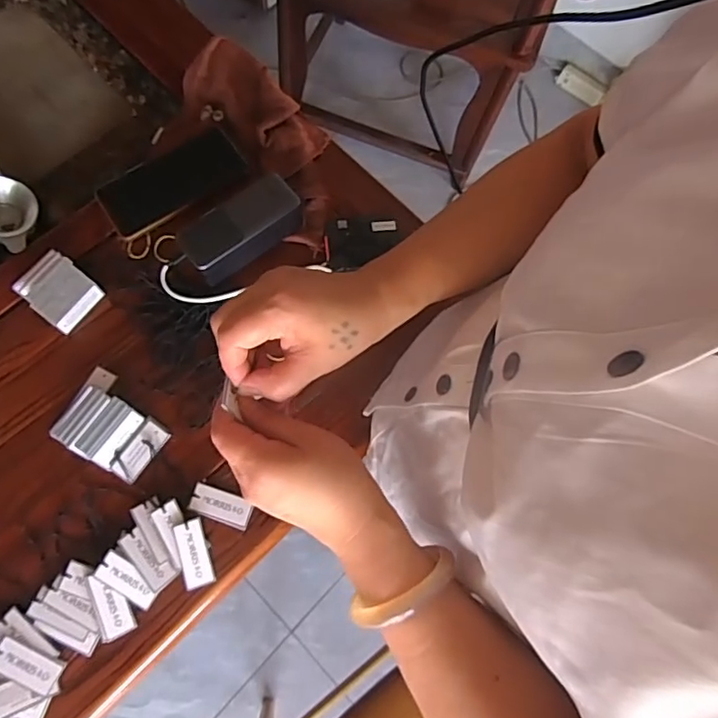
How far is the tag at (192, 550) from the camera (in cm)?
50.3
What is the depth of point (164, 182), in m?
0.629
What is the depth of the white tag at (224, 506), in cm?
52.0
